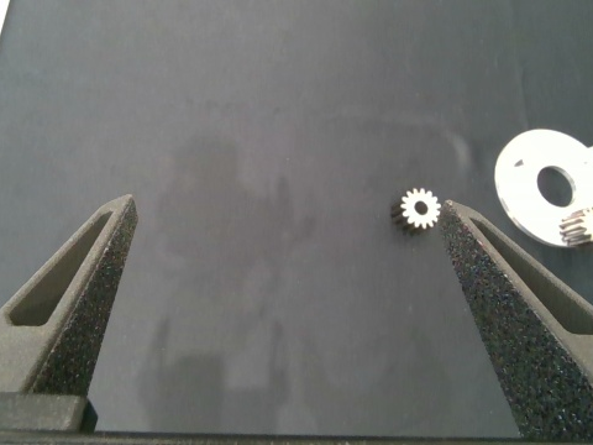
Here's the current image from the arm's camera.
**Question:** Quick check: width of the gear at pixel <418, 209>? (Unit: centimeters) A rough figure will do.
**Answer:** 5

